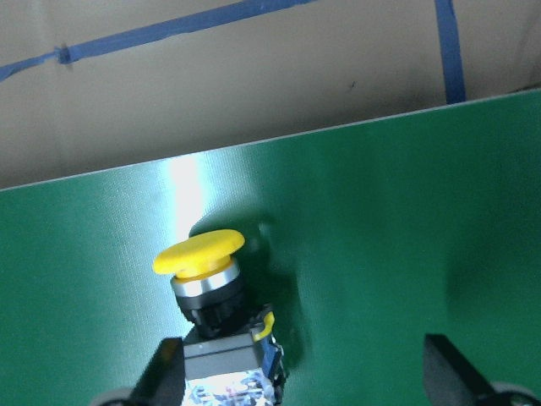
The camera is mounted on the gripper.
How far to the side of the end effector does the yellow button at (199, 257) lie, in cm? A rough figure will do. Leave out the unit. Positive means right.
-4
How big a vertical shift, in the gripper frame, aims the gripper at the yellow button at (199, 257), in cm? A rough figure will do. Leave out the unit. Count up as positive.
4
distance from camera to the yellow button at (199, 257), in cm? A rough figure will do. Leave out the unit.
16
